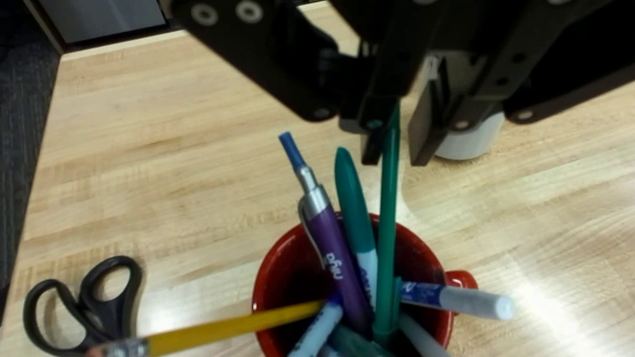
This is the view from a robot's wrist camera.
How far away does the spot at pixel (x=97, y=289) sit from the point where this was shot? Looks like 11.6 inches.
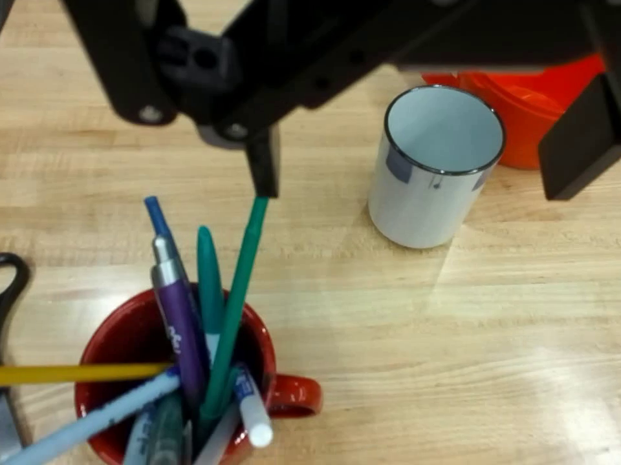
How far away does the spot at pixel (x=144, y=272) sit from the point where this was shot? Looks like 13.1 inches.
